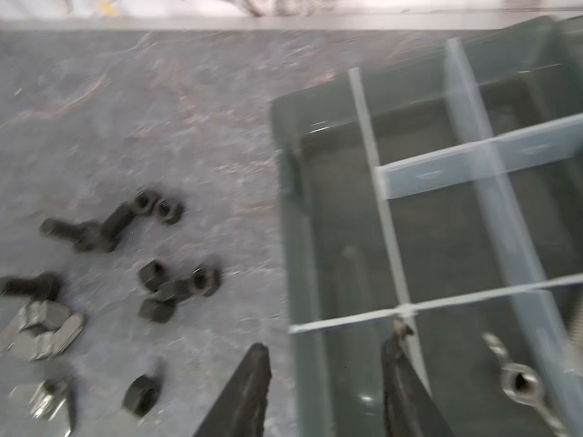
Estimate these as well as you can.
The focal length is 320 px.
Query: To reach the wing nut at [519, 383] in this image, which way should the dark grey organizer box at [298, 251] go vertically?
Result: Down
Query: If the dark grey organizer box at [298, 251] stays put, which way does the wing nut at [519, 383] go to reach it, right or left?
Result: Left
